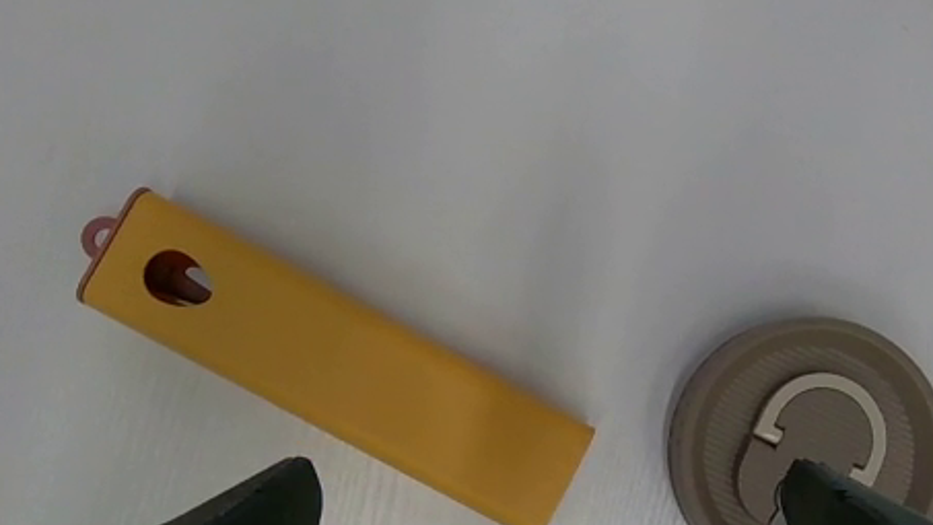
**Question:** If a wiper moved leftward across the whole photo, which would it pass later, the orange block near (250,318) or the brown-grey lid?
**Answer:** The orange block

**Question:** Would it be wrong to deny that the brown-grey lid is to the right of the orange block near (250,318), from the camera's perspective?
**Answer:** Yes

